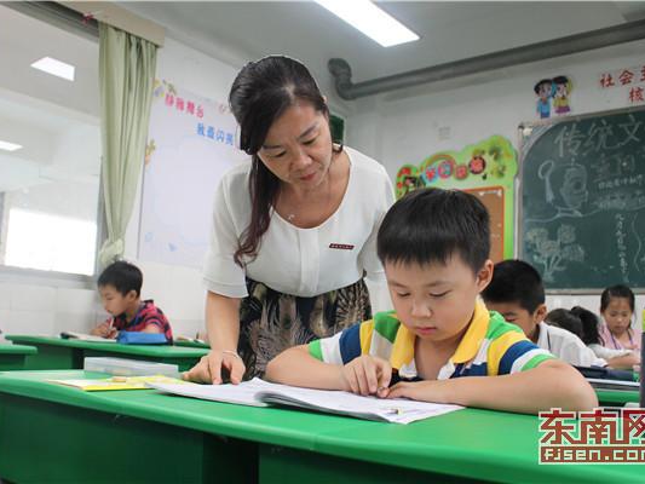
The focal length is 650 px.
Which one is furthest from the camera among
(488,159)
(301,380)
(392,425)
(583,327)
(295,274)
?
(488,159)

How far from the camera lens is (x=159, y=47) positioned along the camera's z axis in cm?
442

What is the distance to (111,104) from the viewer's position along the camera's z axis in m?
4.06

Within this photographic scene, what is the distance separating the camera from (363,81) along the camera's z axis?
5.75m

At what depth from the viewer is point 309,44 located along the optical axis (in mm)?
5464

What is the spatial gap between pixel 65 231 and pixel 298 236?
2996mm

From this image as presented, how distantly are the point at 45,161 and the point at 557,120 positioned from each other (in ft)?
11.7

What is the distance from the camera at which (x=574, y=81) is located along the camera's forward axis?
481cm

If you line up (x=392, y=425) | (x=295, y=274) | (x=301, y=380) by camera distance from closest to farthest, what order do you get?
(x=392, y=425), (x=301, y=380), (x=295, y=274)

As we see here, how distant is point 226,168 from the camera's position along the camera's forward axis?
16.0 feet

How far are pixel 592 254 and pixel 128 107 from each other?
10.8 ft

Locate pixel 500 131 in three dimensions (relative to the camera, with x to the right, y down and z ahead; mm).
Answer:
(1393, -867, 5092)

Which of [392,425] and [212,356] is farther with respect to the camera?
[212,356]

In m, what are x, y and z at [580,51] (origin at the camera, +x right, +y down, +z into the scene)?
(1.82, -1.35, 4.60)

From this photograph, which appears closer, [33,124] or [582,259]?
[33,124]

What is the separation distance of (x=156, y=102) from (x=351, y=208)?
10.6 ft

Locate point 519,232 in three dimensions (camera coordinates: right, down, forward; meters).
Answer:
(1.48, -0.07, 4.89)

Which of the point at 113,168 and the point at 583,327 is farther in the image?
the point at 113,168

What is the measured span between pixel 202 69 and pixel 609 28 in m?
2.86

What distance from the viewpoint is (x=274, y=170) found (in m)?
1.31

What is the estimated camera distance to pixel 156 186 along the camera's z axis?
170 inches

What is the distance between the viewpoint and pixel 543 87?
4931 millimetres

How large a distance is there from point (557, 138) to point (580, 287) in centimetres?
111
